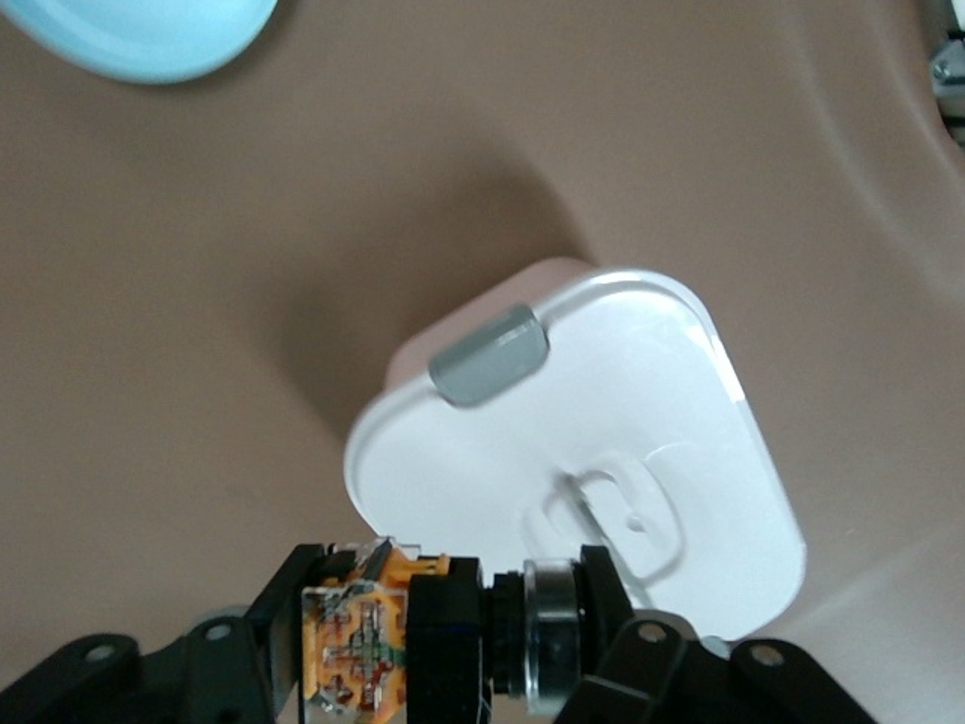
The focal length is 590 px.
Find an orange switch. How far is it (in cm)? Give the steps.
Pixel: (362, 646)
Edges: (303, 614), (405, 647)
Size in the image = √((405 - 303)² + (647 - 614)²) = 107 px
Physical size ≈ 2.5 cm
Distance = focal length · physical size / size in the image = 590 · 2.5 / 107 = 13.8 cm
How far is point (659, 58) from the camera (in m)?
0.412
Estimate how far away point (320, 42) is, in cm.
37.6
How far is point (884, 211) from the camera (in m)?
0.487
